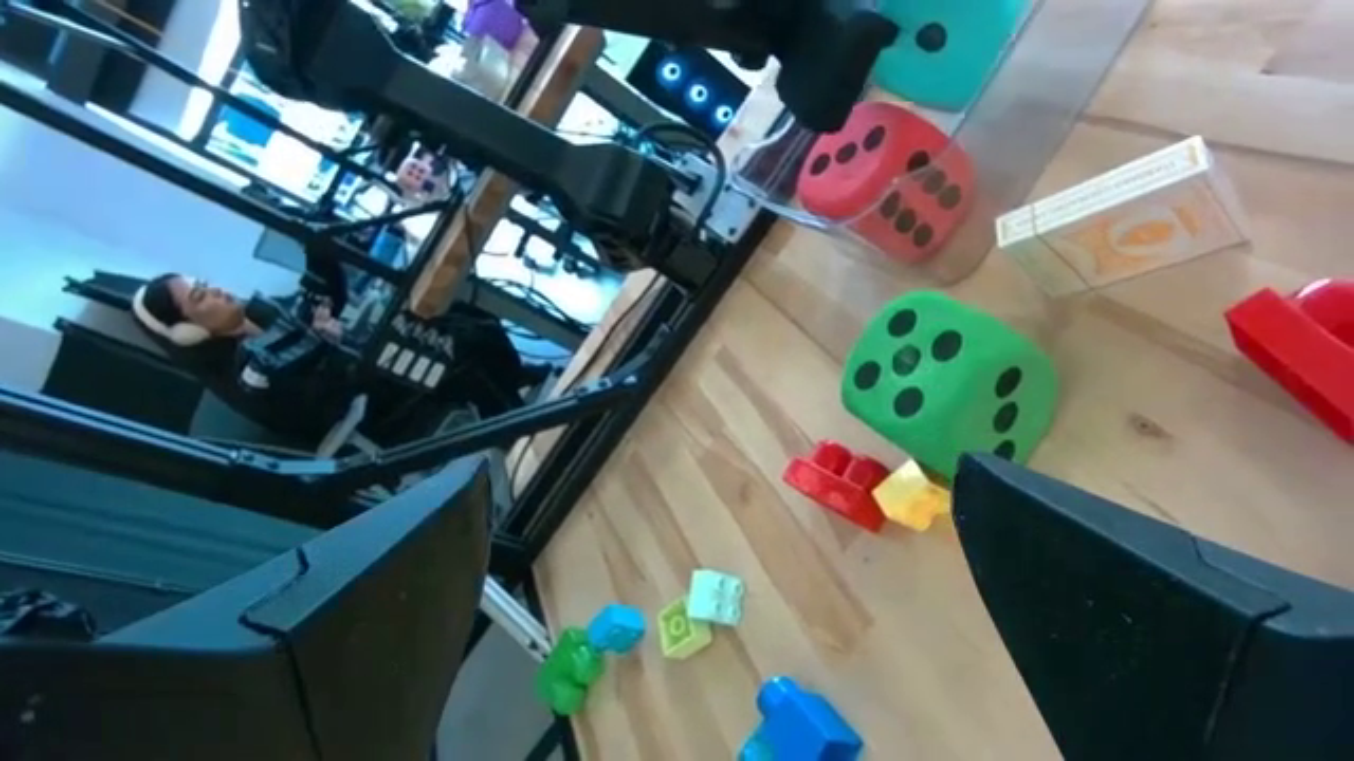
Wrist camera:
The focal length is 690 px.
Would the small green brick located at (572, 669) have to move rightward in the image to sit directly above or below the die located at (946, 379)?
yes

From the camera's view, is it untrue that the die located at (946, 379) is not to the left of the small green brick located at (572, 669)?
no

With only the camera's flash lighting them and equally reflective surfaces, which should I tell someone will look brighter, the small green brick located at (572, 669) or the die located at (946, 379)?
the die

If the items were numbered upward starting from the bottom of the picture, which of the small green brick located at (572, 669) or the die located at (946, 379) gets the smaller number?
the small green brick

